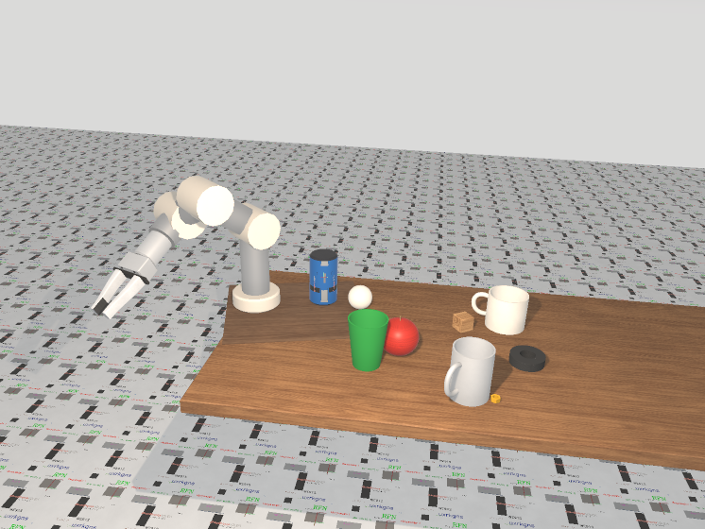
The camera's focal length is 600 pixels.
Is the cup near (367, 338) more remote from the camera than the cube near (463, 321)?
A. Yes
B. No
-> B.
Tell me if the point at (403, 419) is farther away than the ball near (360, 297).
A. Yes
B. No
-> B.
Tell me: the point at (487, 395) or the point at (258, 217), which is nearer the camera?
A. the point at (258, 217)
B. the point at (487, 395)
-> B.
Work out how far the can near (323, 277) is from the camera's viewpoint.
A. 1.39 metres
B. 2.69 metres
-> A.
Is the distance from the camera to the point at (320, 270) greater than the distance to the point at (366, 340)?
A. No
B. Yes
-> B.
From the camera's point of view, is the point at (496, 326) more than 0.7 metres away?
A. No
B. Yes
-> B.
From this vantage point, how far off is the point at (45, 401)?
A. 3.88 metres
B. 7.24 metres
C. 2.08 metres
-> C.
Roughly how far is the point at (45, 401) from the point at (258, 217) in the actual scene?
A. 2.06 metres
B. 1.29 metres
-> B.
